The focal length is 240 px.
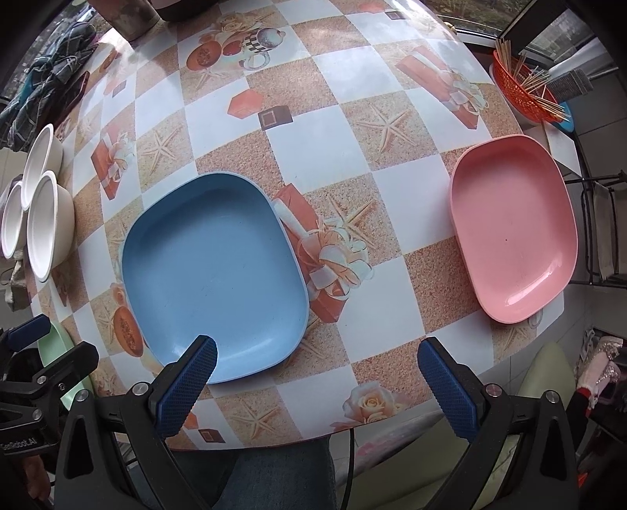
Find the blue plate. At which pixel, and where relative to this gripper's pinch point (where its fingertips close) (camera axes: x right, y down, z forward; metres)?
(214,275), offset (-0.079, -0.031, 0.045)

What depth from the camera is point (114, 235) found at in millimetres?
176

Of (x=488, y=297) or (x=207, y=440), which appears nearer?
(x=488, y=297)

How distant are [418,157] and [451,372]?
0.515ft

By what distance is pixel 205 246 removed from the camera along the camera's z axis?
17.3 centimetres

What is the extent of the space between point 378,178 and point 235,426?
0.24m

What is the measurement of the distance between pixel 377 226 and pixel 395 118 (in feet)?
0.31

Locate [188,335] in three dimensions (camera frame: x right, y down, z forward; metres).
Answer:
(-0.106, 0.057, 0.177)

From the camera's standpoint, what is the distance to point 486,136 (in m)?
0.15

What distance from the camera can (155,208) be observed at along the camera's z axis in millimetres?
156

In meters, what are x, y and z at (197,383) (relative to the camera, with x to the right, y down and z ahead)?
(-0.049, 0.048, 0.083)

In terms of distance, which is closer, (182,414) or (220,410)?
(182,414)

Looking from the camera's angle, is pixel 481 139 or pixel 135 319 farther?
pixel 135 319

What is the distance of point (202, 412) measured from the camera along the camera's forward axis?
181mm

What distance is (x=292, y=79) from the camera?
6.41 inches

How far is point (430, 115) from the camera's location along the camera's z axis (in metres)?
0.16

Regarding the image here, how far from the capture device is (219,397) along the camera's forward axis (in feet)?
0.59

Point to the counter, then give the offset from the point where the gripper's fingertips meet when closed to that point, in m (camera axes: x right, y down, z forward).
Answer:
[314,133], offset (-0.002, -0.139, 0.037)

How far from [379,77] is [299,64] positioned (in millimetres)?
72
